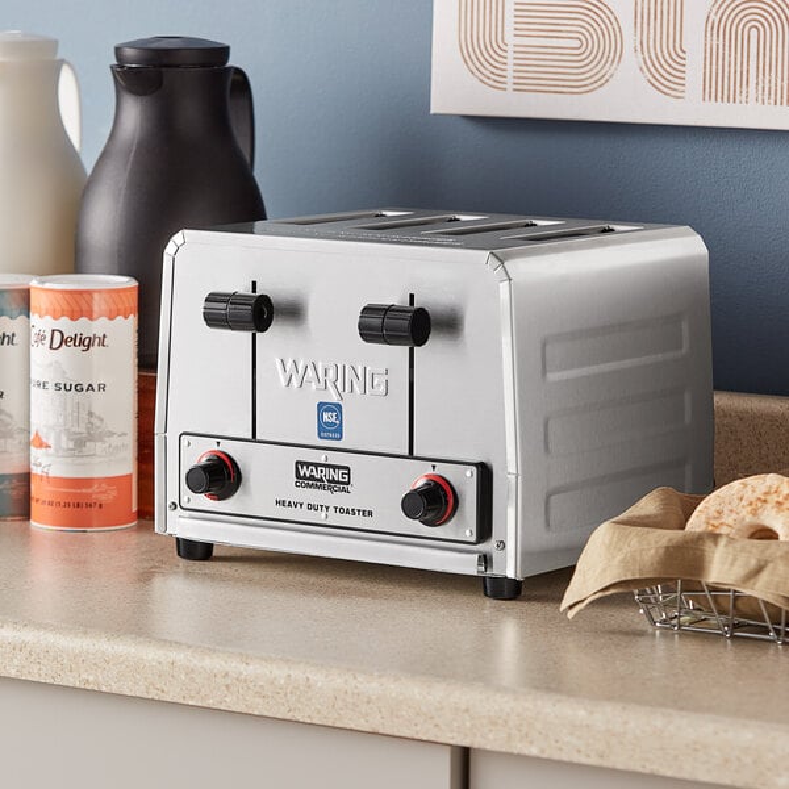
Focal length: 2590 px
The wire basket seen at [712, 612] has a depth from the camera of 1.60 m.
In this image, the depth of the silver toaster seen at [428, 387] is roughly 1.66 m.
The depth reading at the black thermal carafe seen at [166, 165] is 1.92 m.
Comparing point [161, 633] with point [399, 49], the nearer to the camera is point [161, 633].
